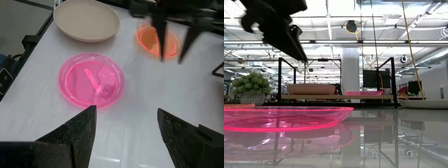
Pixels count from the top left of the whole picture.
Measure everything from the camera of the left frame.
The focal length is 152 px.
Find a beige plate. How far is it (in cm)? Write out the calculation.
Pixel: (86, 18)
Edge pixels: (54, 21), (119, 21)
Size in the image = 119 - 54 = 65 px
True size ≈ 19.7 cm
Distance = focal length * true size / size in the image = 152 * 19.7 / 65 = 46.1 cm
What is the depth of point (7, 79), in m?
0.31
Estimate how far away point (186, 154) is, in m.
0.07
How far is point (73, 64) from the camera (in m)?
0.37
